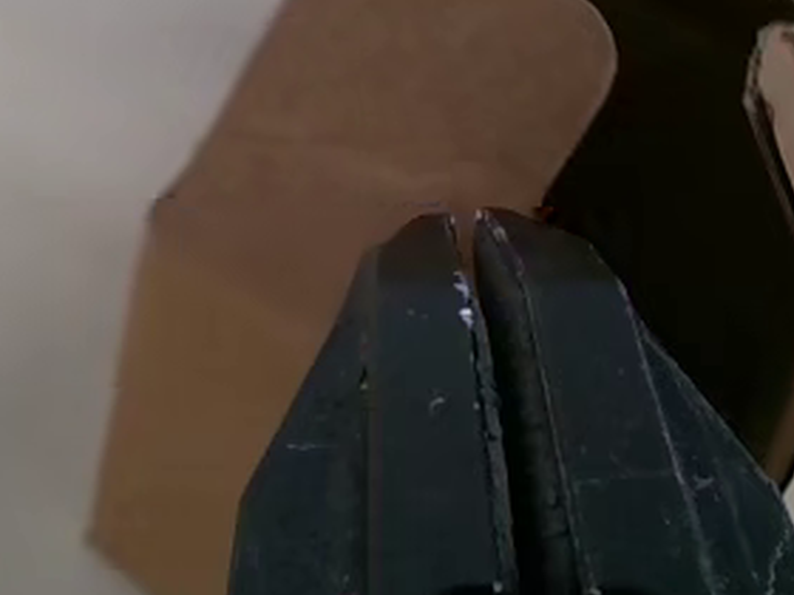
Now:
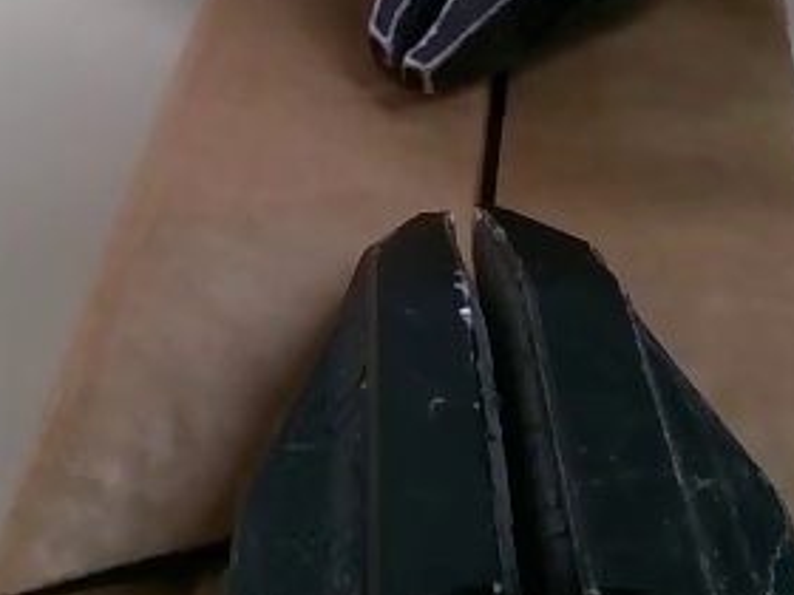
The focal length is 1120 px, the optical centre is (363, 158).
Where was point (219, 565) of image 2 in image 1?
hidden
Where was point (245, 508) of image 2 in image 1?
on the gripper
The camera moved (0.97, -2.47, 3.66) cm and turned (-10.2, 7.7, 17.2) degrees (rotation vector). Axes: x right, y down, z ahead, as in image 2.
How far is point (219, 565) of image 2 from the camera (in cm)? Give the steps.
In image 1: hidden, so can't triangulate
Depth by eye ≈ 8.0 cm
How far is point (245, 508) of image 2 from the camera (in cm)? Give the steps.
In image 1: it moves with the camera, so can't triangulate
Depth by eye ≈ 6.5 cm
